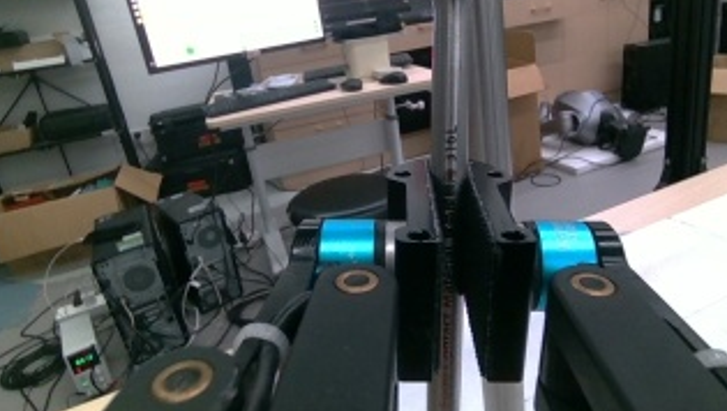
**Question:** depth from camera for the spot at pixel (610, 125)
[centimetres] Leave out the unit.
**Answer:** 234.8

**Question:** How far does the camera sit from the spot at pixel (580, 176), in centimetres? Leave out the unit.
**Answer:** 221.5

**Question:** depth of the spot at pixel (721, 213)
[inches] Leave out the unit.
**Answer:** 22.2

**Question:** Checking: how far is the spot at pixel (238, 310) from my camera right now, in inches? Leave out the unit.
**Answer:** 64.5

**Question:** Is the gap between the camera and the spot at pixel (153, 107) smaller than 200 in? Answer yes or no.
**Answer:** Yes.

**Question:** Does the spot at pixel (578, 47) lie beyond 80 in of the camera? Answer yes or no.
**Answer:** Yes.

